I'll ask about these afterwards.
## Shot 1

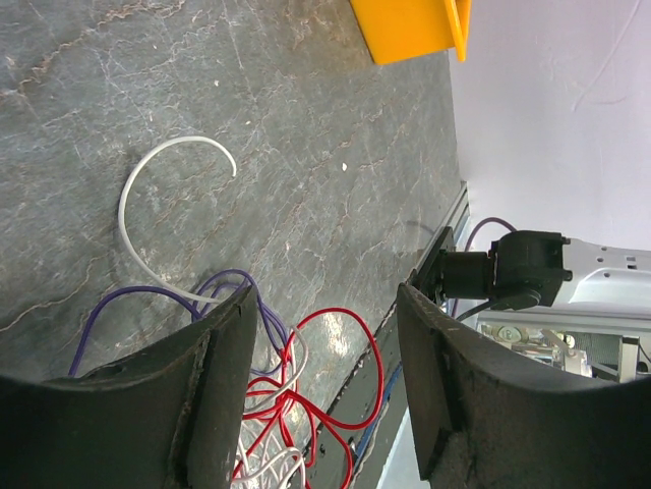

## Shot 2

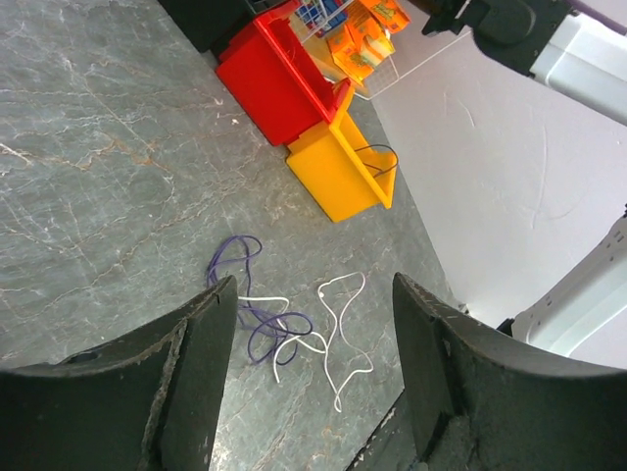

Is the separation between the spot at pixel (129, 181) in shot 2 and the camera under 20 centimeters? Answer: no
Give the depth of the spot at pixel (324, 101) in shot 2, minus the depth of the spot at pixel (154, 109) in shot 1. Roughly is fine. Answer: 31 centimeters
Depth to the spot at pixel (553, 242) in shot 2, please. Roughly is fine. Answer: 74 centimeters
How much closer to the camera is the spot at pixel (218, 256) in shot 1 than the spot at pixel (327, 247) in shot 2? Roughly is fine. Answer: 27 centimeters
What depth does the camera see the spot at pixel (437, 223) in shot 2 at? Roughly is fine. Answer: 82 centimeters
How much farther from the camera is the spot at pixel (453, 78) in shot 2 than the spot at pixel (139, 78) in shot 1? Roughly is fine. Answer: 62 centimeters
